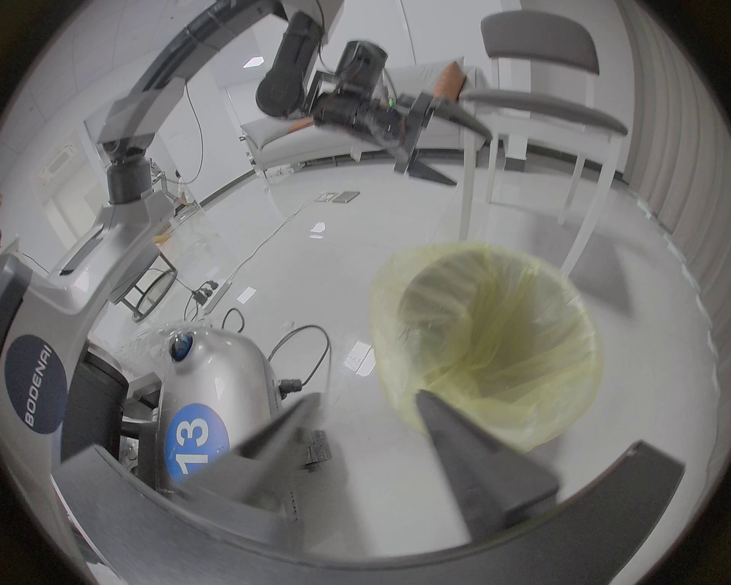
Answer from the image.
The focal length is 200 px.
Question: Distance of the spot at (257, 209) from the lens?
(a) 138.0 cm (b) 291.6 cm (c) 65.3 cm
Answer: a

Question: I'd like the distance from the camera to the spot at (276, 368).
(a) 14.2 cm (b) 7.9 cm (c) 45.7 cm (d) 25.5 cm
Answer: c

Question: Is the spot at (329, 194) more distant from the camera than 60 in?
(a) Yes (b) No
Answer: b

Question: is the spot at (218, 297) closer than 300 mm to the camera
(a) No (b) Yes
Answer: a

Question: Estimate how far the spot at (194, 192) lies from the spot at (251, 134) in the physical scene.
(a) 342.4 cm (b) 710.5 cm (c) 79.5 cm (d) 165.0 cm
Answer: d

